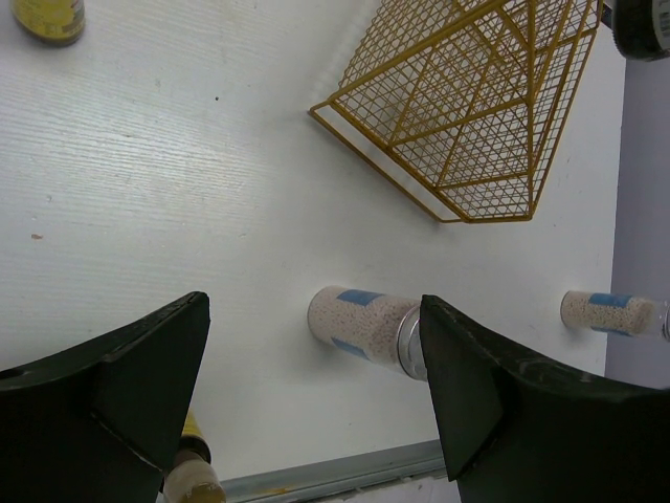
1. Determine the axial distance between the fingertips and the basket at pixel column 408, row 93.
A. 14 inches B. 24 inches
A.
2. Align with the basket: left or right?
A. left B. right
B.
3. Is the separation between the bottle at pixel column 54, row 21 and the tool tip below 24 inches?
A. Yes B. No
A.
